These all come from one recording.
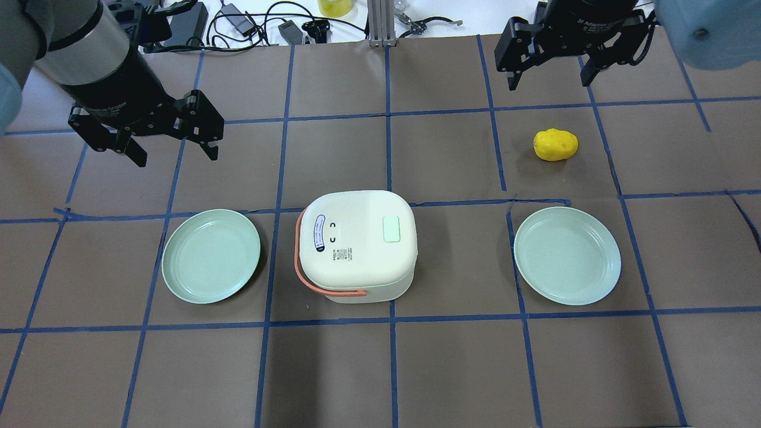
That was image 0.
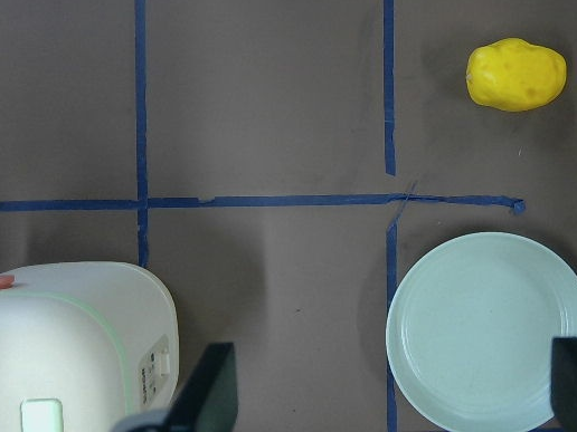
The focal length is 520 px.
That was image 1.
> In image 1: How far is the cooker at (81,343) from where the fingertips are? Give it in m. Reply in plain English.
Around 0.272 meters to the cooker at (81,343).
